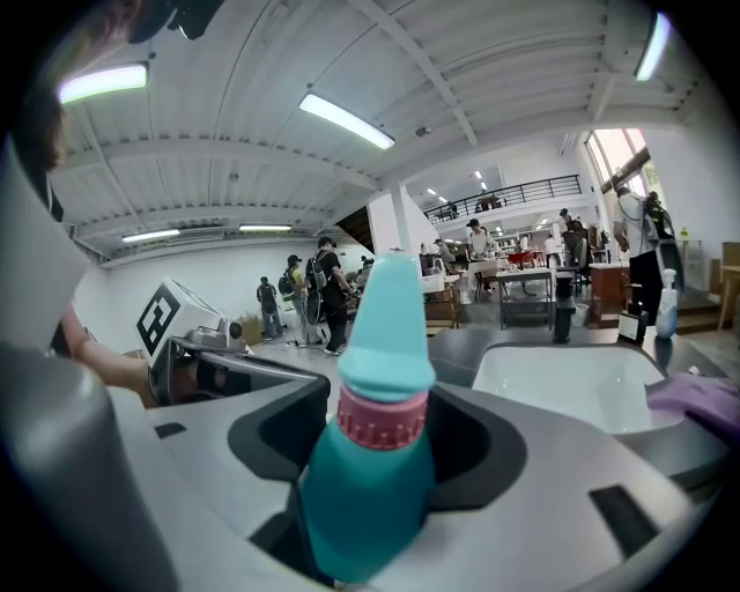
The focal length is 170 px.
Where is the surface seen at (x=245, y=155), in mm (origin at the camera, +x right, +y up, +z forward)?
(-1499, 1659, 1452)

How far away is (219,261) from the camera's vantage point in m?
3.607

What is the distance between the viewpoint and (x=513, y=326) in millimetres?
2064

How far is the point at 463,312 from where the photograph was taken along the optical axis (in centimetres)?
273.4

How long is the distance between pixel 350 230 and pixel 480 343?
509.7 cm

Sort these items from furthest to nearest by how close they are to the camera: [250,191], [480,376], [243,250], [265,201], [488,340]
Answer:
[243,250] → [265,201] → [250,191] → [488,340] → [480,376]

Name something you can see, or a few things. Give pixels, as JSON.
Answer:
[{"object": "spray bottle", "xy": [374, 474]}]

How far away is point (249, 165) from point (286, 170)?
56.4 centimetres

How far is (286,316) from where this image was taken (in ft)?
14.721

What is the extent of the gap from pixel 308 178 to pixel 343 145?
939 mm

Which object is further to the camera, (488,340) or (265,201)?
(265,201)

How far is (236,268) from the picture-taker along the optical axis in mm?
3910

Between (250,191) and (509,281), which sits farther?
(250,191)

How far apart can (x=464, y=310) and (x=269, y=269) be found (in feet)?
15.882

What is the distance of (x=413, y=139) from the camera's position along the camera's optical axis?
6.470 ft

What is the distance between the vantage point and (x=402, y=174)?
2.708m

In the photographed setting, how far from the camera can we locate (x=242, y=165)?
5.719ft

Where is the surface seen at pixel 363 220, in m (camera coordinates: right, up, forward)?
(-0.244, 2.017, 4.430)
